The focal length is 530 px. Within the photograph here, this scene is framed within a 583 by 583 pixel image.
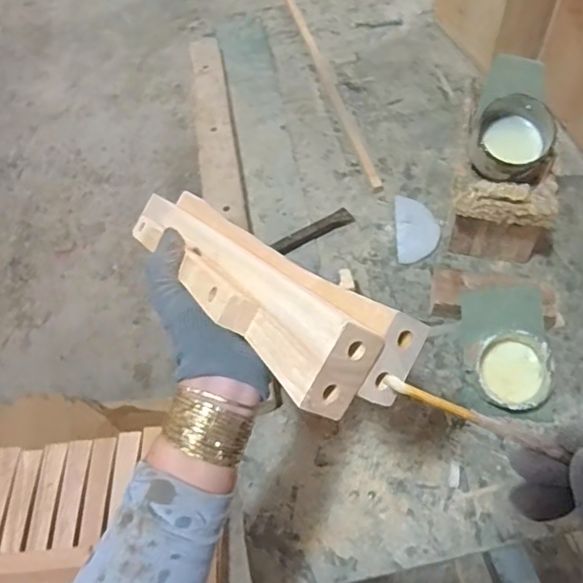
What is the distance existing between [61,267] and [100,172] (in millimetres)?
422

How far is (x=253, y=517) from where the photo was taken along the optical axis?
58.3cm

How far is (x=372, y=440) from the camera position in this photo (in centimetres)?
60.6

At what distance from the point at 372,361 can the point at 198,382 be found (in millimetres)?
125

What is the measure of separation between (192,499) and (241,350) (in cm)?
9.2

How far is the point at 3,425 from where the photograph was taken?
139.2cm

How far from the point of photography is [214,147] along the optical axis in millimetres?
804

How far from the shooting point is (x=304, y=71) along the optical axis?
3.113 ft

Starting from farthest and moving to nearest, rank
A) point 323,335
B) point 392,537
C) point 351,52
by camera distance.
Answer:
point 351,52 → point 392,537 → point 323,335

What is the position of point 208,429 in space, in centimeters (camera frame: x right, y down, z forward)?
(-5.0, 8.3, 32.7)

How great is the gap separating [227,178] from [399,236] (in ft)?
0.861

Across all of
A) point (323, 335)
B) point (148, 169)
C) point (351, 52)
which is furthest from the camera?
point (148, 169)

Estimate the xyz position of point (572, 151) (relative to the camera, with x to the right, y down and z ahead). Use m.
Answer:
(0.428, -0.214, 0.782)

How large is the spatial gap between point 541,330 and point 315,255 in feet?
0.987

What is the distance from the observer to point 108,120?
86.35 inches

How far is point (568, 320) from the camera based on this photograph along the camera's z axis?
65.7 cm

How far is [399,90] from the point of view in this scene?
90.9cm

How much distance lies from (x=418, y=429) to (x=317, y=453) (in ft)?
0.383

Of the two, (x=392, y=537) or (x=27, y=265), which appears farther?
(x=27, y=265)

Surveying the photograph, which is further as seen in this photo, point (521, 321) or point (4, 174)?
point (4, 174)

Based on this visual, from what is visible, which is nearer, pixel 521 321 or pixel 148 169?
pixel 521 321

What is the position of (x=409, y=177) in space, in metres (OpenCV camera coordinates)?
(0.181, -0.175, 0.796)

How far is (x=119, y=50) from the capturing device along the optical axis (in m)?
2.477
